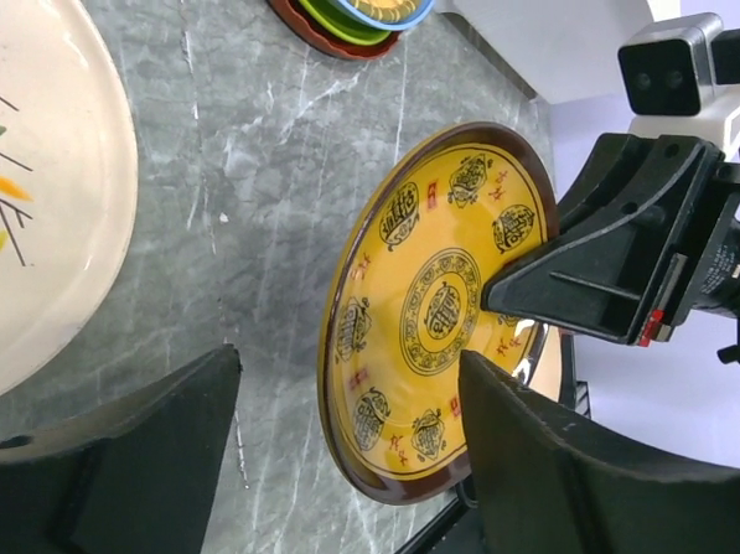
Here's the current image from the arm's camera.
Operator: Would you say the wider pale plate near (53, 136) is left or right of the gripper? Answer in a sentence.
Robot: I'd say left.
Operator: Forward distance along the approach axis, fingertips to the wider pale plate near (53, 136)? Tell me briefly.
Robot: 8.9 cm or so.
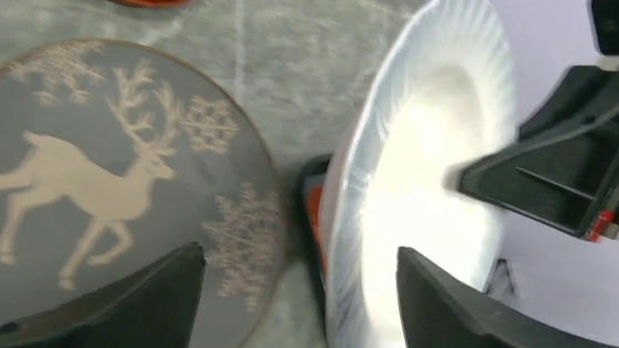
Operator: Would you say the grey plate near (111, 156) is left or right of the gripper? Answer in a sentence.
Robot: I'd say left.
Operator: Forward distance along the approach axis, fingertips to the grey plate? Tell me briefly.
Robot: 10.4 cm or so.
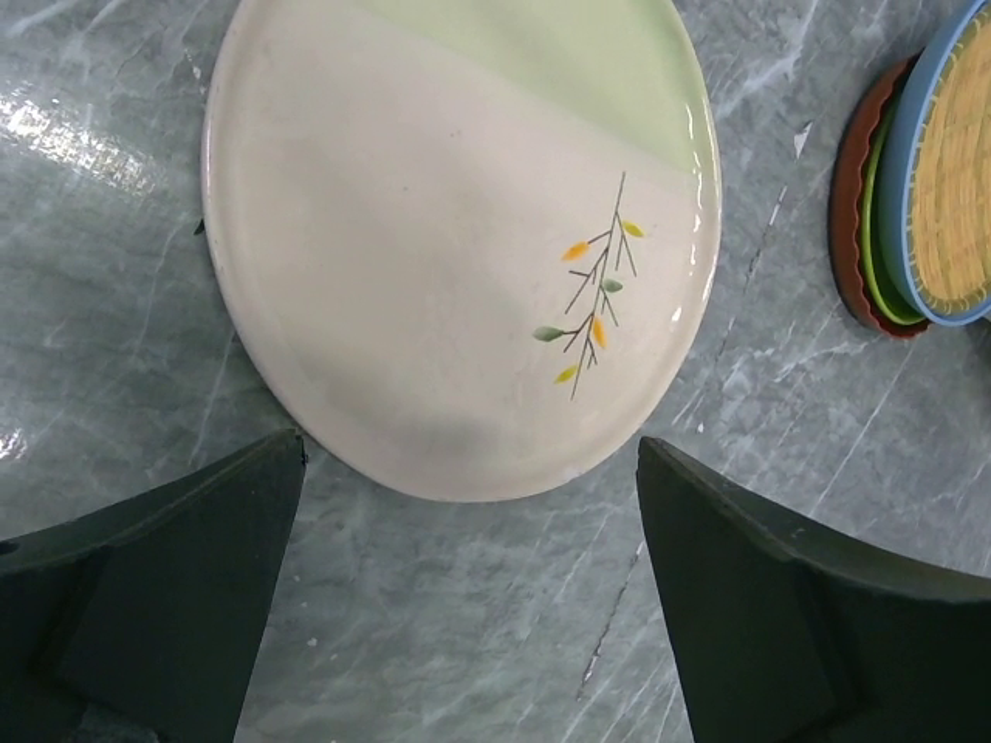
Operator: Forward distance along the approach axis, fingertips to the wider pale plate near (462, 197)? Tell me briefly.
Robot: 10.1 cm or so.
